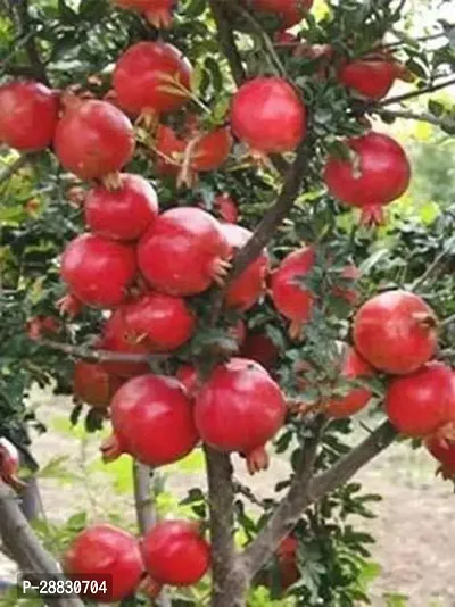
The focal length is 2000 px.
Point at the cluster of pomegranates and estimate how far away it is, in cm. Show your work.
Location: (139, 558)
Endpoints: (63, 564), (209, 554)
Apparent size = √((209 − 63)² + (564 − 554)²) = 146 px
Real size ≈ 15.0 cm
Distance from the camera = focal length × real size / apparent size = 2000 × 15.0 / 146 = 205.5 cm
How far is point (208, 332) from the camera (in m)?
1.790
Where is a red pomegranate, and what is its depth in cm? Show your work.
Location: (240, 410)
Endpoints: (232, 358), (250, 473)
Apparent size = √((250 − 232)² + (473 − 358)²) = 116 px
Real size ≈ 10.5 cm
Distance from the camera = focal length × real size / apparent size = 2000 × 10.5 / 116 = 181.0 cm
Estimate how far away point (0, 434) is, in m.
2.188
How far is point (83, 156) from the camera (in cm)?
173.8
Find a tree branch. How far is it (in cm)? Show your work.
Location: (313, 496)
Endpoints: (245, 559), (390, 424)
Apparent size = √((390 − 245)² + (559 − 424)²) = 198 px
Real size ≈ 19.3 cm
Distance from the camera = focal length × real size / apparent size = 2000 × 19.3 / 198 = 194.9 cm
